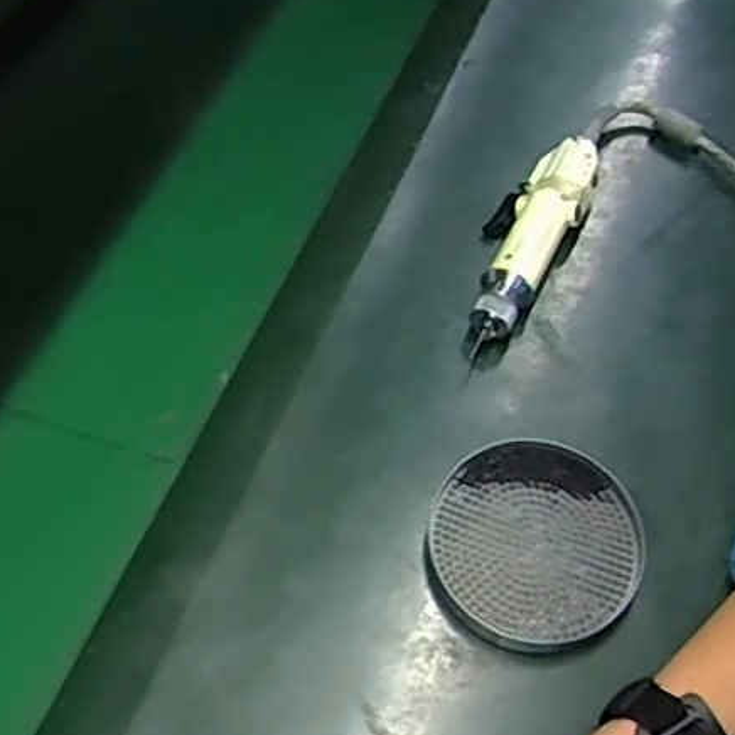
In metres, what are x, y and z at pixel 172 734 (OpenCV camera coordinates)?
(-0.093, 0.175, 0.463)

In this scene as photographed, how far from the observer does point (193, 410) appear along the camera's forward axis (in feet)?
1.872

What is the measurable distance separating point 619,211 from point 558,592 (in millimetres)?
288

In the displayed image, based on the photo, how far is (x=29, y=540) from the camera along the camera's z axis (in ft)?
1.735

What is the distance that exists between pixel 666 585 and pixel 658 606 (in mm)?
19

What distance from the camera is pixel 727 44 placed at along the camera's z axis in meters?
0.761

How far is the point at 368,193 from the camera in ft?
2.193

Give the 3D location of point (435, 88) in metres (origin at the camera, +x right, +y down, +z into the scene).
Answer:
(0.052, -0.213, 0.708)

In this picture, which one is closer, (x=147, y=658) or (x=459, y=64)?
(x=147, y=658)

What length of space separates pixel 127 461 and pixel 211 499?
0.183 ft

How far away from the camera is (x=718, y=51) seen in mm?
765

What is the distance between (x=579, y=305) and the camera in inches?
24.14

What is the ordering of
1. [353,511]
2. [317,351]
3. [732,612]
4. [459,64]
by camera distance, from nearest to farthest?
[732,612], [353,511], [317,351], [459,64]

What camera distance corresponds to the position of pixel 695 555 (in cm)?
51.8

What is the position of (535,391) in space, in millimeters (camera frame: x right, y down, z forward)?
(103, 15, 576)

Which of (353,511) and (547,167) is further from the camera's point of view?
(547,167)

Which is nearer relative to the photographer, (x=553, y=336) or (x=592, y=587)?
(x=592, y=587)

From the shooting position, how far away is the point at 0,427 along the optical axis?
1.845 feet

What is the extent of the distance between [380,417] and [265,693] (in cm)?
16.7

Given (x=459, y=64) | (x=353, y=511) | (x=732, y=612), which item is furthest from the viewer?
(x=459, y=64)

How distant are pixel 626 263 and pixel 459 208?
0.121 m

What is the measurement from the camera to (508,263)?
589 mm

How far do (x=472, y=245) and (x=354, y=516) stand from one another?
215mm
